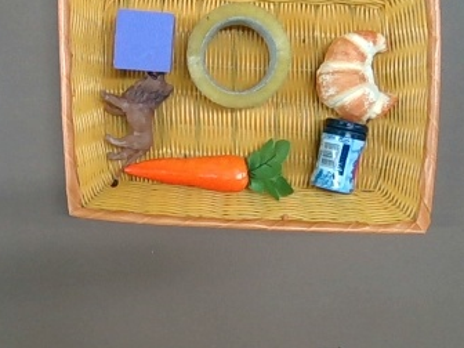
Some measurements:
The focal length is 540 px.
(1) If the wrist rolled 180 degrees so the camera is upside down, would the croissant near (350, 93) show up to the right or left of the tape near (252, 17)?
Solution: Left.
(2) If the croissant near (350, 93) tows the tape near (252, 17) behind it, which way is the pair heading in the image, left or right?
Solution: Right.
